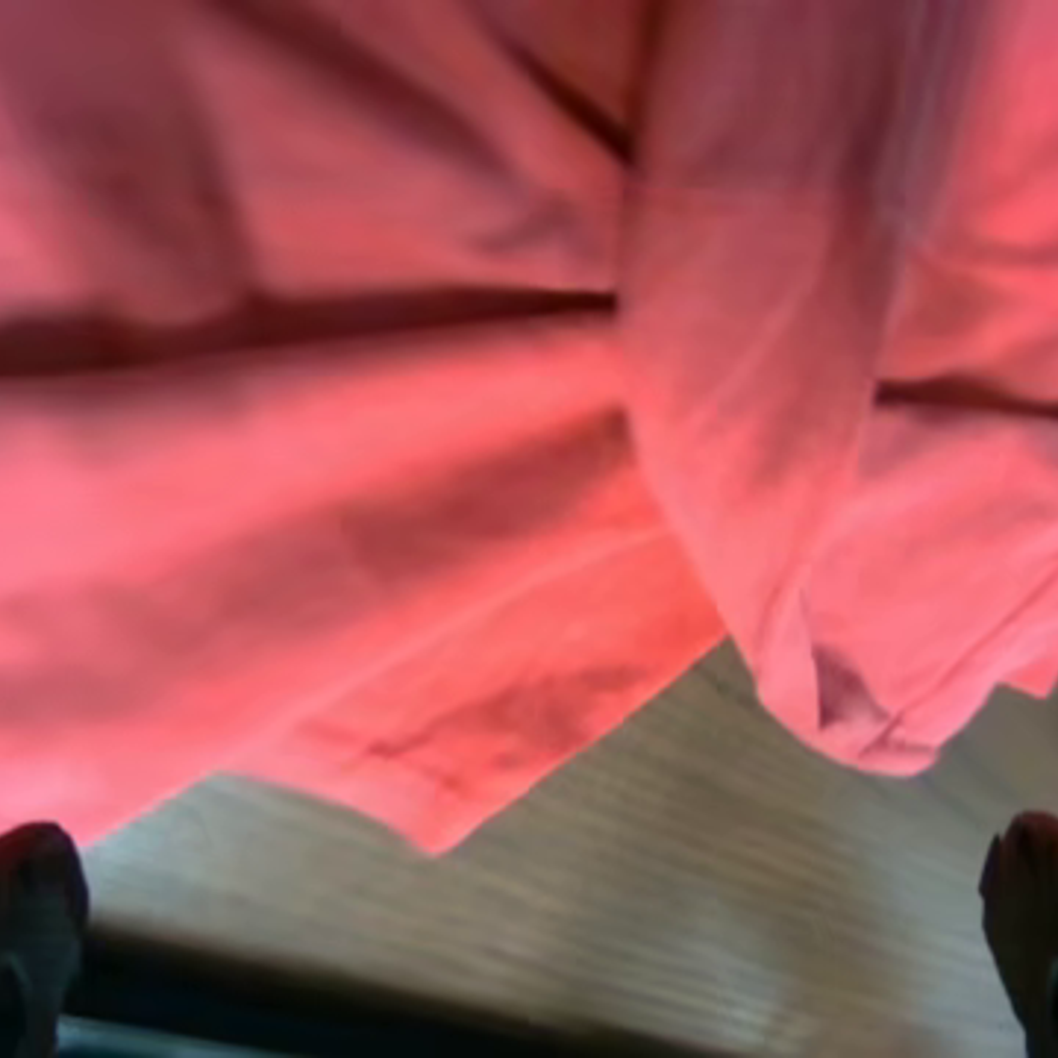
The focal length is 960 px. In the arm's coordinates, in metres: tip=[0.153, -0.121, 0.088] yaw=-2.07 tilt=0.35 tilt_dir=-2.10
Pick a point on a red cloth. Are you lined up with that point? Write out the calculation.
Red cloth: at (592, 333)
Where the gripper would land: (360, 501)
Error right in the picture ≈ 0.045 m
Error up in the picture ≈ 0.027 m
Picture right, in the arm's axes = (cos(yaw), sin(yaw)) = (cos(-2.07), sin(-2.07)) = (-0.479, -0.878)
Picture up, in the arm's axes = (-sin(yaw), cos(yaw)) = (0.878, -0.479)
Move = error right × picture right + error up × picture up = 0.045 × (-0.479, -0.878) + 0.027 × (0.878, -0.479) = (0.002, -0.052) m
New position = tip + move = (0.153, -0.121) + (0.002, -0.052) = (0.155, -0.173) m
Length of the move = √(0.002² + (-0.052)²) = 0.052 m
Lined up (within 0.02 m)? 0.052 ≥ 0.02, so no
